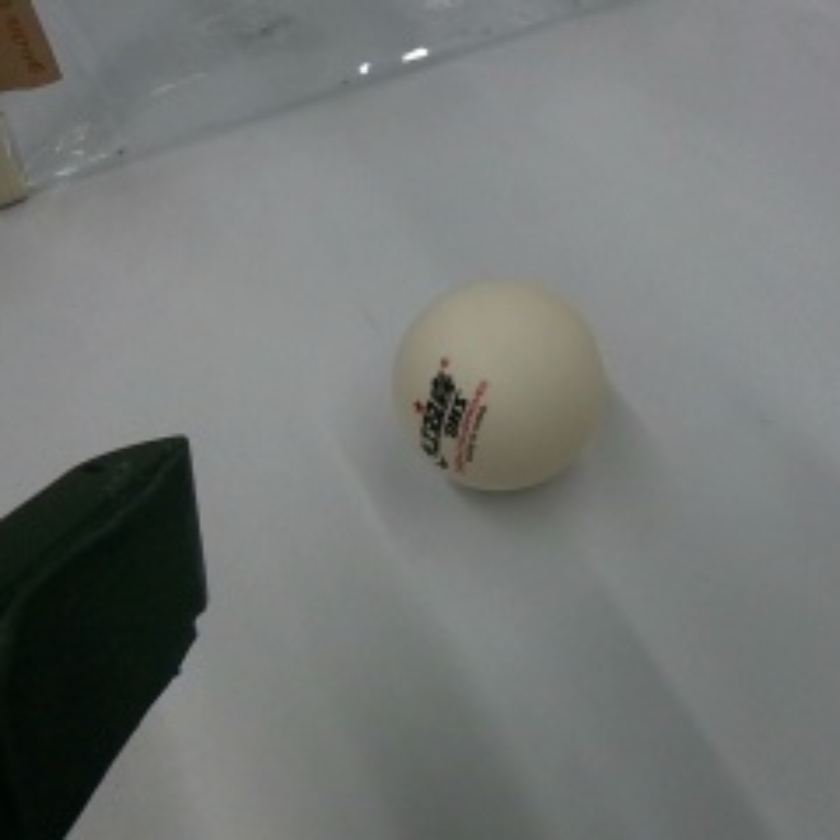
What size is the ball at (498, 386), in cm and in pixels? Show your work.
Actual span ≈ 3.8 cm
Edges: (393, 386), (607, 386)
Apparent span = 607 - 393 = 214 px
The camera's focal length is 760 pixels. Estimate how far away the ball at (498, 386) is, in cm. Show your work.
Distance = focal length * actual span / apparent span = 760 * 3.8 / 214 = 13.5 cm
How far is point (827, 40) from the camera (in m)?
0.236
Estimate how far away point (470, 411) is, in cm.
12.8
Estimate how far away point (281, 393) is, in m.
0.166
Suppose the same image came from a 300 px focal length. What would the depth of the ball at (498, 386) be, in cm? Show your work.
Distance = focal length * actual span / apparent span = 300 * 3.8 / 214 = 5.3 cm
